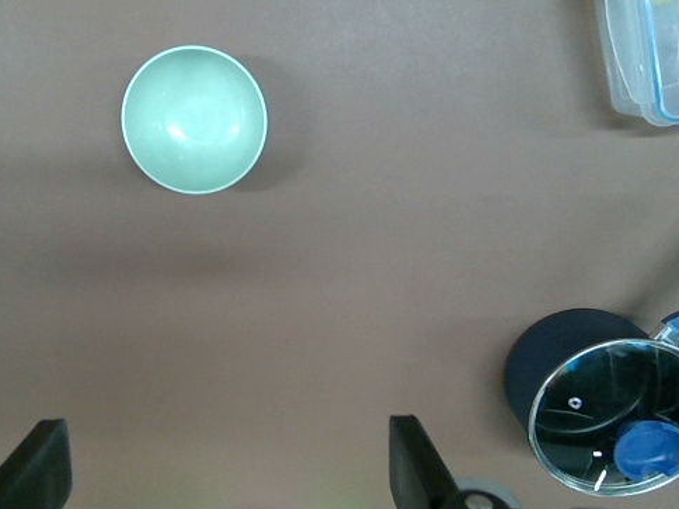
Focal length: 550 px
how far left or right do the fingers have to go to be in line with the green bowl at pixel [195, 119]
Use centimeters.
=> That's 5.7 centimeters to the left.
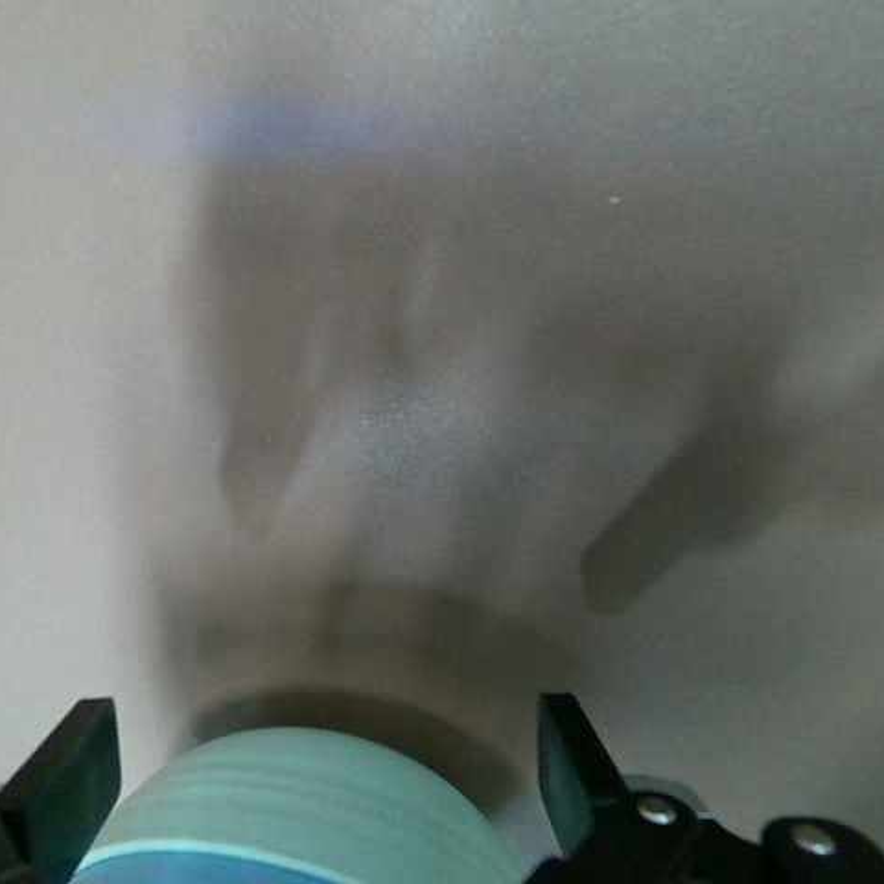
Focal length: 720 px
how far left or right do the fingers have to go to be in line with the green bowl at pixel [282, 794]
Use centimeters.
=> That's 1.1 centimeters to the left.
